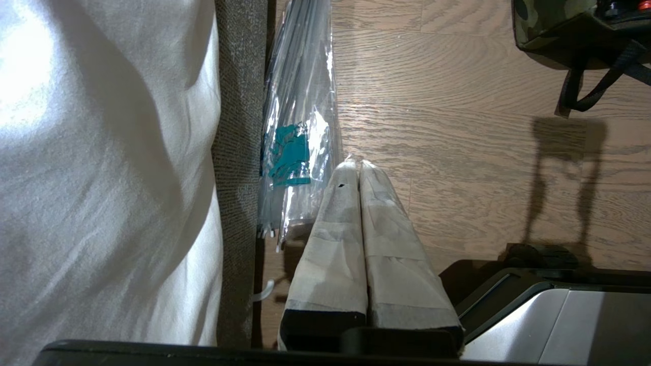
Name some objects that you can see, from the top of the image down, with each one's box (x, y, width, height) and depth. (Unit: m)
camouflage bag: [512, 0, 139, 111]; 0.508 m
clear plastic bag: [258, 0, 84, 243]; 0.510 m
white blanket: [0, 0, 222, 365]; 0.158 m

